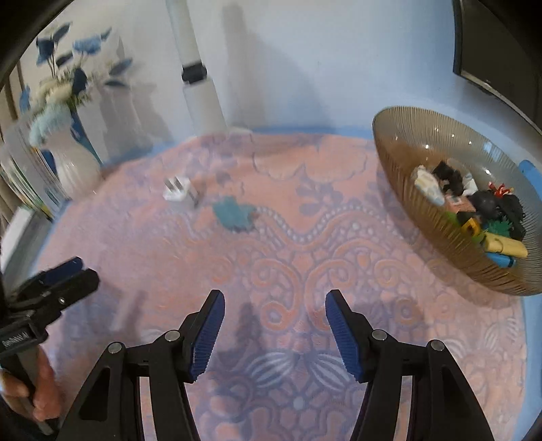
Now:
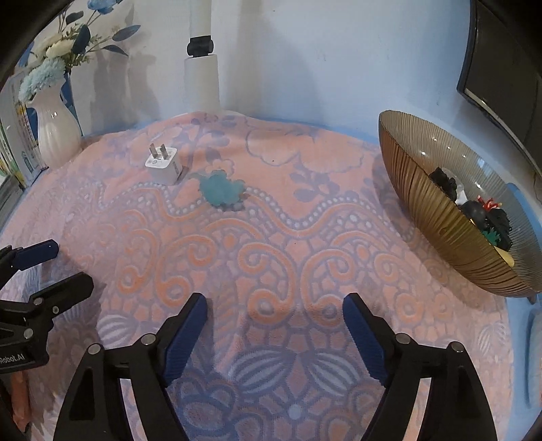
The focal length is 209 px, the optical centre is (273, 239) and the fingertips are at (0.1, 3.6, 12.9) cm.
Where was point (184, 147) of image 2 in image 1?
[197, 174]
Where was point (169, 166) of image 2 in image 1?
[185, 197]
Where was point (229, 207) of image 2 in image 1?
[242, 228]
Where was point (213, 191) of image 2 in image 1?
[226, 215]
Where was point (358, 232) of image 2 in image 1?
[359, 240]
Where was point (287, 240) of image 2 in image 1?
[293, 254]
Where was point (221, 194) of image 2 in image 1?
[232, 219]
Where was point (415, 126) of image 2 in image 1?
[416, 118]
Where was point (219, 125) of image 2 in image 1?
[227, 145]
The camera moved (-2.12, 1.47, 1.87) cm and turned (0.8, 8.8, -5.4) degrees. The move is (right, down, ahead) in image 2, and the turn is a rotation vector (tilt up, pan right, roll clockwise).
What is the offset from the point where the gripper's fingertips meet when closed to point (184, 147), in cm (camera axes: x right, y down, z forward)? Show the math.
Same point in image 1: (197, 174)
Lens distortion: too large to triangulate
Depth ≈ 19.8 cm
Right of the camera ≈ -9.7 cm
Down from the camera ≈ -10.1 cm
Offset = (right, down, depth) - fingertips = (-9.7, -10.1, 19.8) - (0.1, 3.6, 12.9) = (-9.8, -13.7, 6.9) cm
Would closing now pinch that exact spot? no
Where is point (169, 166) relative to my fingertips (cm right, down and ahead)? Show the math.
Same point in image 1: (185, 197)
Lens distortion: too large to triangulate
Depth ≈ 16.4 cm
Right of the camera ≈ -9.4 cm
Down from the camera ≈ -6.6 cm
Offset = (right, down, depth) - fingertips = (-9.4, -6.6, 16.4) - (0.1, 3.6, 12.9) = (-9.5, -10.2, 3.5) cm
Would closing now pinch that exact spot? no
